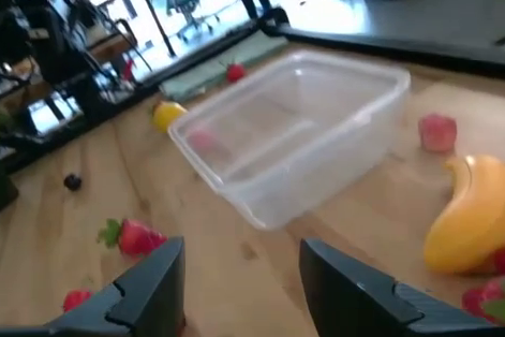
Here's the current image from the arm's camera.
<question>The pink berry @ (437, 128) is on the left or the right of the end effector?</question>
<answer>Compared with the jaws, the pink berry @ (437, 128) is off to the right.</answer>
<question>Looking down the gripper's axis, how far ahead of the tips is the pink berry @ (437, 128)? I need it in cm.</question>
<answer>Moving straight along its axis, the tool tip reaches the level of the pink berry @ (437, 128) after 17.9 cm.</answer>
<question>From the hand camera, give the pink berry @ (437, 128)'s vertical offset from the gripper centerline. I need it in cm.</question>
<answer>The vertical component of the pink berry @ (437, 128)'s offset from the gripper axis, in the wrist image, is 0.8 cm up.</answer>
